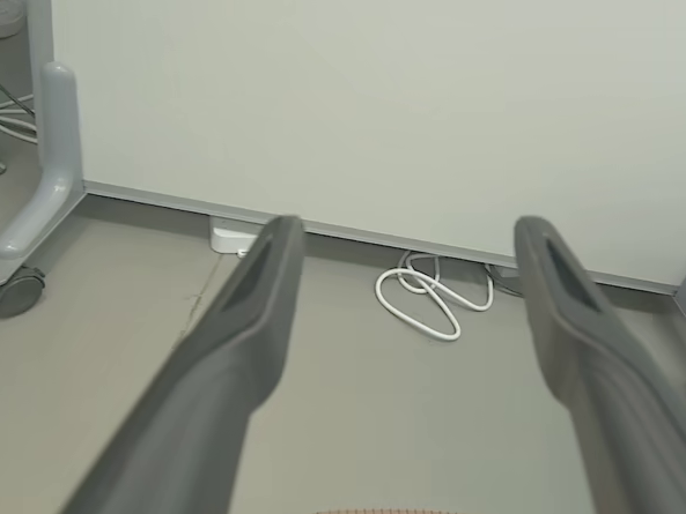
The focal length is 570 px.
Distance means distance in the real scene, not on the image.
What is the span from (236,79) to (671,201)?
2.034 feet

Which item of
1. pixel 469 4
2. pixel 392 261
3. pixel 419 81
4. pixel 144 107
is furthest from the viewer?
pixel 392 261

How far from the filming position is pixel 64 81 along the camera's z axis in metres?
0.723

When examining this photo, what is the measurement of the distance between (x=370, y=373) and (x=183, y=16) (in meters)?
0.486

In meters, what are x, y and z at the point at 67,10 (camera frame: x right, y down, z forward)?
(-0.317, -0.286, 0.673)

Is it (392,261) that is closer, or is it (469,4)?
(469,4)

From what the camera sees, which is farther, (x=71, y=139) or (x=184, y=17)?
(x=71, y=139)

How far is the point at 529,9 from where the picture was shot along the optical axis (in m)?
0.608

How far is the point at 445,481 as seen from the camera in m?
0.636

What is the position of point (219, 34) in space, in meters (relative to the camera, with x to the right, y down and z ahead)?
(-0.145, -0.264, 0.669)

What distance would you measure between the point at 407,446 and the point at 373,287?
26.1cm

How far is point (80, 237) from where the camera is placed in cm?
84.7

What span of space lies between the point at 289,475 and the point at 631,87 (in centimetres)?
60.2

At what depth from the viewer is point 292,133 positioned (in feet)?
2.438

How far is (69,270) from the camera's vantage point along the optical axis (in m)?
0.793

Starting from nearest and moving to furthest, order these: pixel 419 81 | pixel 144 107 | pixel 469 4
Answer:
pixel 469 4 < pixel 419 81 < pixel 144 107

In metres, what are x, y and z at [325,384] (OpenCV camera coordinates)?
(-0.018, 0.152, 0.715)

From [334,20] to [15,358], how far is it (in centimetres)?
51.7

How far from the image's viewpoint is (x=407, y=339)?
791 mm

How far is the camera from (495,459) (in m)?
0.663

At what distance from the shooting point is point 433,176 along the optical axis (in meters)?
0.764

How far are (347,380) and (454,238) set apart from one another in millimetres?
259

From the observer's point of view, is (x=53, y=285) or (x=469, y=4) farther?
(x=53, y=285)
